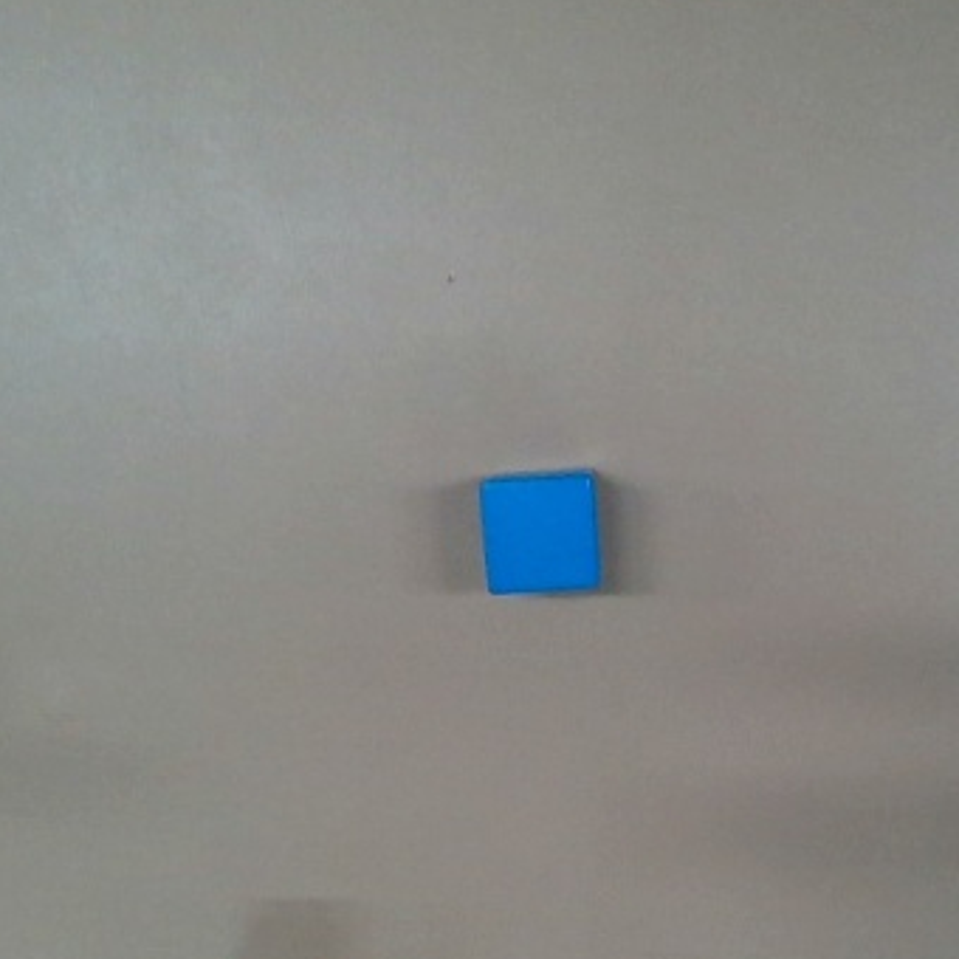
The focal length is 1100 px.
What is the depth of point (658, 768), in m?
0.547
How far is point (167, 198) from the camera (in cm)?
49.0
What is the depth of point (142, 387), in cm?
50.9
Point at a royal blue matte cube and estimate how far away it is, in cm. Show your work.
Pixel: (540, 520)
Edge pixels: (537, 475), (544, 593)
Size in pixels = √((544 − 537)² + (593 − 475)²) = 118 px
True size ≈ 5.1 cm
Depth = focal length × true size ÷ size in pixels = 1100 × 5.1 ÷ 118 = 47.5 cm
